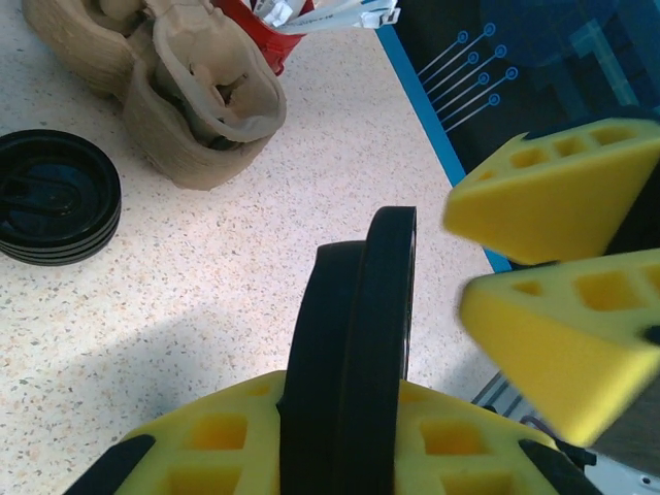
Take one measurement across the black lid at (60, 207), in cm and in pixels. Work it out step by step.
True size ≈ 9.1 cm
Edge pixels: (60, 132), (60, 258)
Apparent size = 258 − 132 = 126 px
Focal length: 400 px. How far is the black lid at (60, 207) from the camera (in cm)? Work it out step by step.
Distance = focal length × true size / apparent size = 400 × 9.1 / 126 = 28.9 cm
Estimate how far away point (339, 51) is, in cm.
58.4
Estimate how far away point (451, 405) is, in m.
0.073
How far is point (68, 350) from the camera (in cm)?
29.7
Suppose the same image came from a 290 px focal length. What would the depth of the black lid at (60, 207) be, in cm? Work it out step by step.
Distance = focal length × true size / apparent size = 290 × 9.1 / 126 = 20.9 cm
